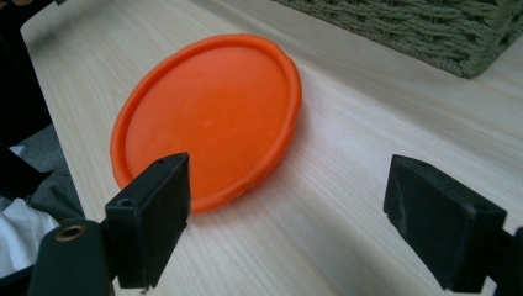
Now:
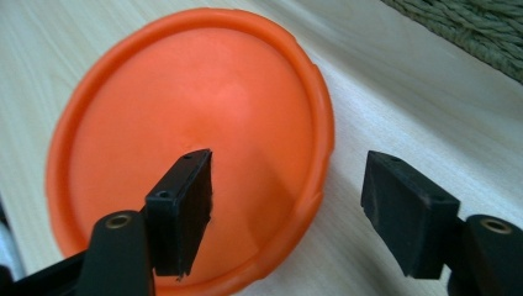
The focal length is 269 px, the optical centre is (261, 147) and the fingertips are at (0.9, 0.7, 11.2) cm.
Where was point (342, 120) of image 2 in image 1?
[312, 95]
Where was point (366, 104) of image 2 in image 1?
[329, 84]
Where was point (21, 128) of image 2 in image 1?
[88, 128]
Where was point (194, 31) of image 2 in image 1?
[212, 51]
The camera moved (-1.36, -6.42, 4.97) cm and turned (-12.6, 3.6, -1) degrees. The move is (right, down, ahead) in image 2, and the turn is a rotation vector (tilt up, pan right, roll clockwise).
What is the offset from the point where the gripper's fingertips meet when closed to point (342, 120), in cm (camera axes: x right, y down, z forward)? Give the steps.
Same point in image 1: (312, 95)
Lens distortion: small
Without the rotation = (312, 95) rotated by (12.6, -3.6, 1) degrees = (299, 32)
Parallax in y = 32 - 120 = -88 px
Pixels from centre = 32 - 147 = -115 px
Depth = (focal length × move down - pixels from centre × move ahead) / parallax = (269 × (-6.42) - (-115) × 4.97) / (-88) = (-1726.98 - (-571.55)) / (-88) = -1155.43 / (-88) = 13.1 cm
Right of the camera = (x - centre x) × depth / focal length = (342 - 261) × 13.1 / 269 = 3.9 cm
Down from the camera = (y - centre y) × depth / focal length = (120 - 147) × 13.1 / 269 = -1.3 cm
From the fingertips = (right, down, depth) - fingertips = (3.9, -1.3, 13.1) - (0.9, 0.7, 11.2) = (3.0, -2.0, 1.9) cm
If I closed now, would that point be between the fingertips? no
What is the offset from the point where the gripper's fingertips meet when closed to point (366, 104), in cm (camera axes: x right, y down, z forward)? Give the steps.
Same point in image 1: (329, 84)
Lens distortion: small
Without the rotation = (329, 84) rotated by (12.6, -3.6, 1) degrees = (318, 20)
Parallax in y = 20 - 104 = -84 px
Pixels from centre = 20 - 147 = -127 px
Depth = (focal length × move down - pixels from centre × move ahead) / parallax = (269 × (-6.42) - (-127) × 4.97) / (-84) = (-1726.98 - (-631.19)) / (-84) = -1095.79 / (-84) = 13.0 cm
Right of the camera = (x - centre x) × depth / focal length = (366 - 261) × 13.0 / 269 = 5.1 cm
Down from the camera = (y - centre y) × depth / focal length = (104 - 147) × 13.0 / 269 = -2.1 cm
From the fingertips = (right, down, depth) - fingertips = (5.1, -2.1, 13.0) - (0.9, 0.7, 11.2) = (4.2, -2.8, 1.8) cm
If I closed now, would that point be between the fingertips? no
